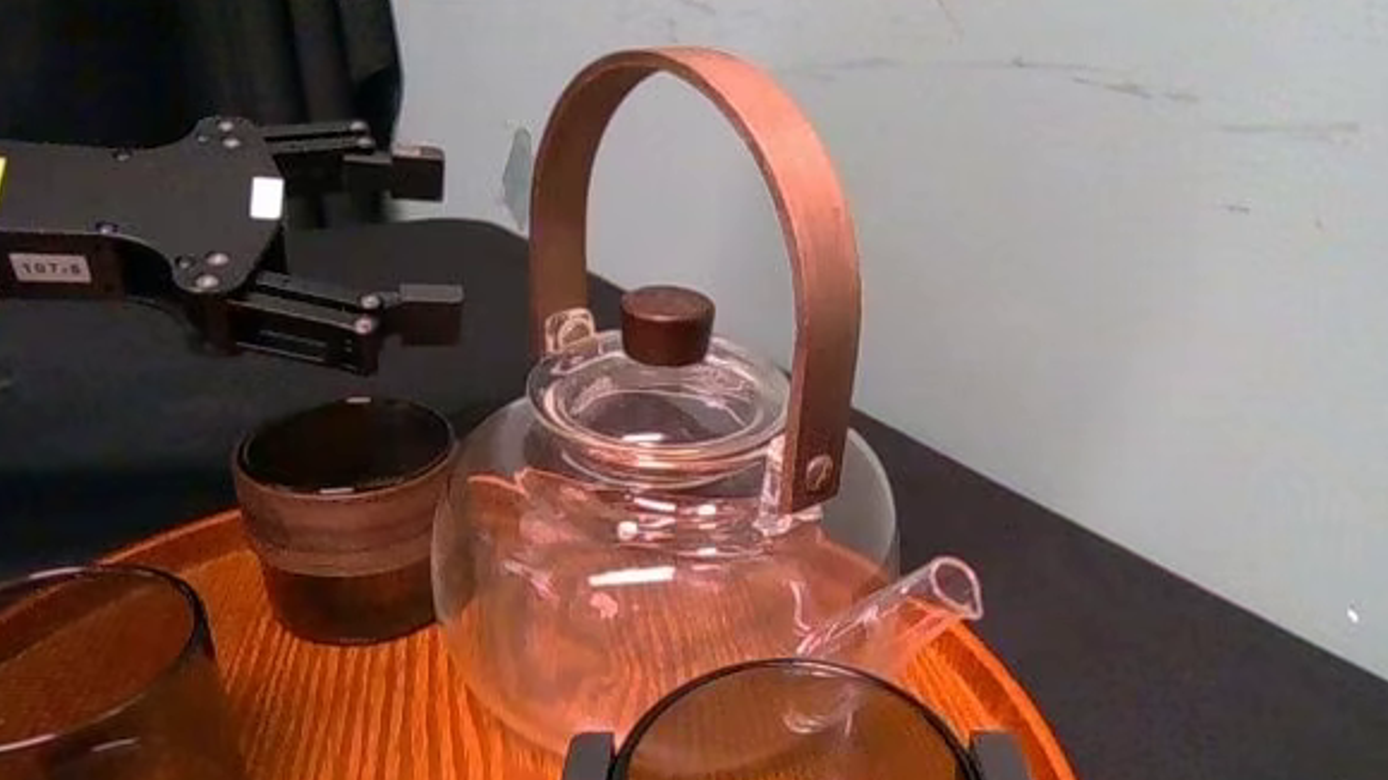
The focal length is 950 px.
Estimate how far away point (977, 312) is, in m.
0.44
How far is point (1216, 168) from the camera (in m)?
0.34
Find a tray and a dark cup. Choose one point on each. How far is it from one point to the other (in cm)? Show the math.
Tray: pixel (374, 754), depth ≈ 26.7 cm
Dark cup: pixel (352, 525), depth ≈ 28.3 cm
Difference in the image plane ≈ 6.6 cm
Depth difference = 28.3 − 26.7 = 1.6 cm
Total distance = √(difference in the image plane² + depth difference²) = √(6.6² + 1.6²) = 6.8 cm
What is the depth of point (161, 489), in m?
0.39
